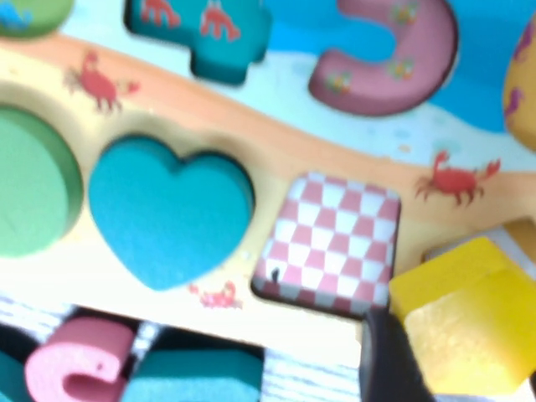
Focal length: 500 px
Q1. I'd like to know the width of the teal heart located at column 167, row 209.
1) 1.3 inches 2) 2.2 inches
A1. 1

